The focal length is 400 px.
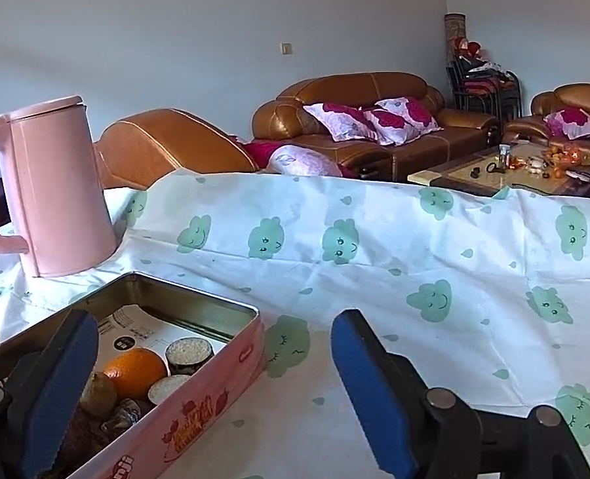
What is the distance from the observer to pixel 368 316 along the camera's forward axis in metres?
0.353

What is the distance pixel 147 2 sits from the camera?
2144 mm

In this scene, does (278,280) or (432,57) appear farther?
(432,57)

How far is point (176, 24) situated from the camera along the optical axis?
2.309 metres

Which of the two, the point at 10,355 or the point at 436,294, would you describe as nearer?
the point at 10,355

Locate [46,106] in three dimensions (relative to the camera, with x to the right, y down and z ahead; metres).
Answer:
(-0.280, -0.152, 0.379)

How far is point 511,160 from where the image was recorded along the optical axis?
1895mm

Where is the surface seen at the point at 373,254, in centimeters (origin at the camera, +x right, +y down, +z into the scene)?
(8.9, 1.7, 44.8)

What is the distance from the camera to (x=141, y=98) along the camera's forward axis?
2318 mm

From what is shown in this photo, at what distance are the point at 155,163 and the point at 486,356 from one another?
1327 mm

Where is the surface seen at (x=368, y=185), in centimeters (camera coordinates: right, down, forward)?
(9.3, -6.6, 49.3)

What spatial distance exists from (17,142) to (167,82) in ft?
7.470

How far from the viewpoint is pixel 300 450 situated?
227 mm

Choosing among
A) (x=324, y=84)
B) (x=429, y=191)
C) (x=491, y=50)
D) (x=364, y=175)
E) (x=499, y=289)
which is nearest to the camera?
(x=499, y=289)

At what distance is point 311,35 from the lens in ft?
9.804

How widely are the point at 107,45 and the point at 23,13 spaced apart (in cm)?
59.3

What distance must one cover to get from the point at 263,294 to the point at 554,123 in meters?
3.548

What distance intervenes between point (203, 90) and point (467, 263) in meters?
2.523

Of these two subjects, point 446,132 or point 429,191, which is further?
point 446,132

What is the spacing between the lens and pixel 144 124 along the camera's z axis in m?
1.449

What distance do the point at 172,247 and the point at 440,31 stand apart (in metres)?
4.673

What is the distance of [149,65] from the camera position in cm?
229.0

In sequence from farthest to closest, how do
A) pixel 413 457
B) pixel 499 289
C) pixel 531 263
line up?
pixel 531 263
pixel 499 289
pixel 413 457
